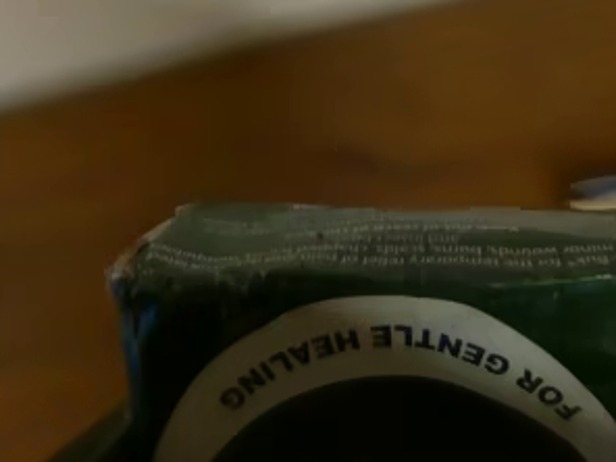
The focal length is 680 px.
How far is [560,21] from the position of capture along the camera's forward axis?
368mm

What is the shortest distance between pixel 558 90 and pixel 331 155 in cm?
13.2

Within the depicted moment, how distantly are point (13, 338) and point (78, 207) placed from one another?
0.059m

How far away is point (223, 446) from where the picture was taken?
73 mm

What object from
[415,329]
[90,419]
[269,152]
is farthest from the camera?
[269,152]

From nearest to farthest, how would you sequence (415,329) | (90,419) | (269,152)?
1. (415,329)
2. (90,419)
3. (269,152)

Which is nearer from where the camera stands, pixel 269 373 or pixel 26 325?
pixel 269 373

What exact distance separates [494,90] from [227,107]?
0.138 metres

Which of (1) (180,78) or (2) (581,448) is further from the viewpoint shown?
(1) (180,78)

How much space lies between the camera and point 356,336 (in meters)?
0.068

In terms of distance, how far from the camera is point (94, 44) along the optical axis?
29.8 centimetres

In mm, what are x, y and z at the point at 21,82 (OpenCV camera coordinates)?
(-123, -65, 308)

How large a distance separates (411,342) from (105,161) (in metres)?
0.272

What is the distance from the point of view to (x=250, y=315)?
0.070m

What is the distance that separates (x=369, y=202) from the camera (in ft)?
1.040

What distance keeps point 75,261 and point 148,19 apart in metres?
0.107

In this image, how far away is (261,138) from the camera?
327mm

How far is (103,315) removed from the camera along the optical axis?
291 millimetres

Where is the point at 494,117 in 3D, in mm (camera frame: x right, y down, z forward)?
(97, -59, 339)

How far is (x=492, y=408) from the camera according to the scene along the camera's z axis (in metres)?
0.068

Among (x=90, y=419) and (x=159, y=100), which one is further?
(x=159, y=100)

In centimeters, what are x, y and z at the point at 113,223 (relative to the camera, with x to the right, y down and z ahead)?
(-8.3, -0.4, 30.7)

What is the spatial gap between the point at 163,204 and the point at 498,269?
256mm
